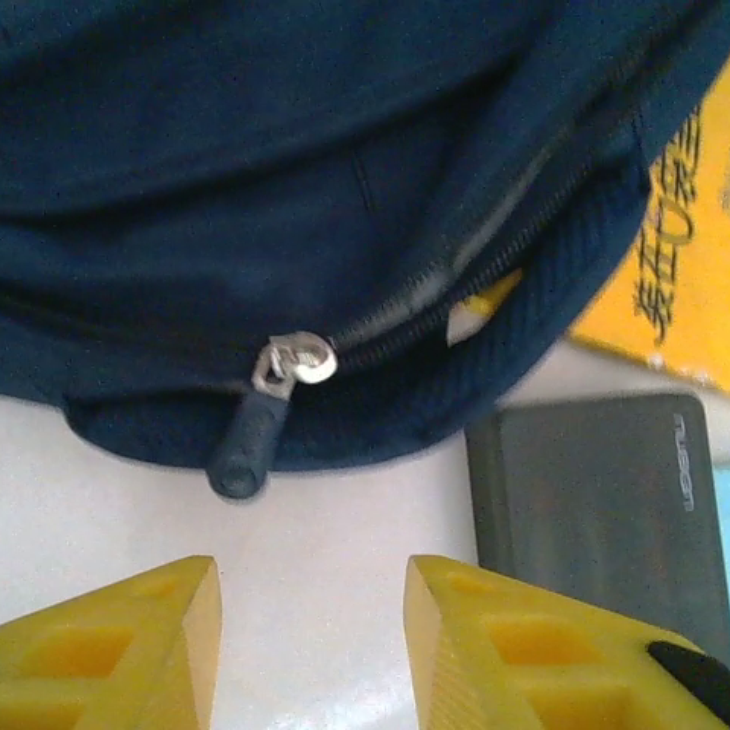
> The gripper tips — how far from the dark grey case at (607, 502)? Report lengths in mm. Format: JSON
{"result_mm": 119}
